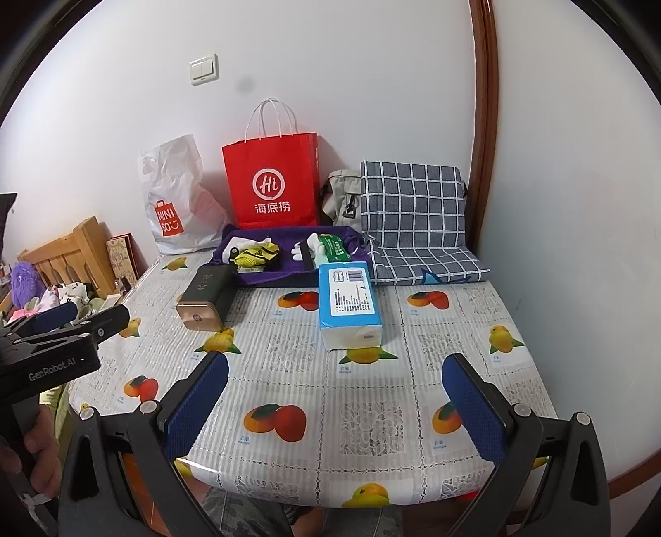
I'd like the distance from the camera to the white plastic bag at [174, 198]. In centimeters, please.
52 centimeters
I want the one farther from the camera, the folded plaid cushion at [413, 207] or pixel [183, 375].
The folded plaid cushion at [413, 207]
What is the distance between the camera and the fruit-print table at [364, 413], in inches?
12 inches
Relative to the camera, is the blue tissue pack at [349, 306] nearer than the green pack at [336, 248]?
Yep
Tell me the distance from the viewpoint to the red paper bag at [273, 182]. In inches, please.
24 inches
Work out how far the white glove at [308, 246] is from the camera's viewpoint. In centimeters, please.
58 centimeters
